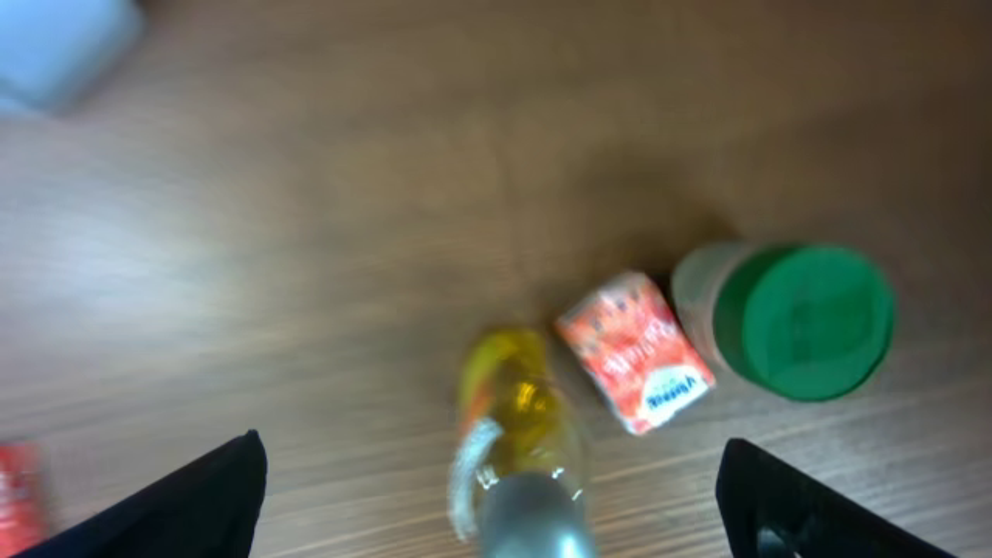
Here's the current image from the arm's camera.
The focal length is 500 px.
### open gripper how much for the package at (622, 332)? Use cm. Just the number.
5.0

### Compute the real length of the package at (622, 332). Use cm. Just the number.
7.8

